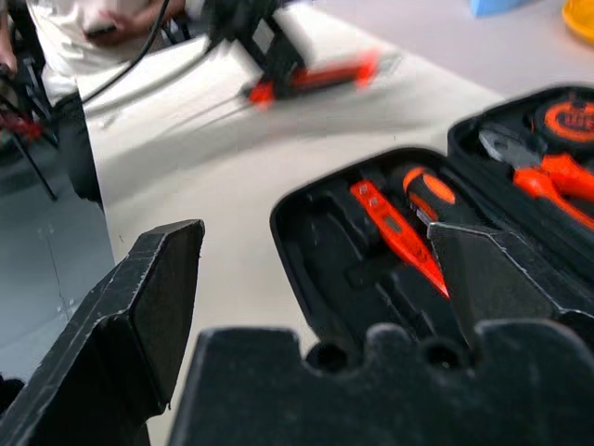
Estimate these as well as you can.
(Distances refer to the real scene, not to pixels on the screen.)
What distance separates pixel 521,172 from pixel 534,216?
4.0cm
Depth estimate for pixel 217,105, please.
42.2cm
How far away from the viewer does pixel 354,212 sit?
25.3cm
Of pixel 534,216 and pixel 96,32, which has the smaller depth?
pixel 534,216
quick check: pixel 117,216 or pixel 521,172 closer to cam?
pixel 521,172
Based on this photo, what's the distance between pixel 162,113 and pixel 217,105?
6.8cm
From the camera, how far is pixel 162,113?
43.4cm
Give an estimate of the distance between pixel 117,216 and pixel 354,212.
20.6cm
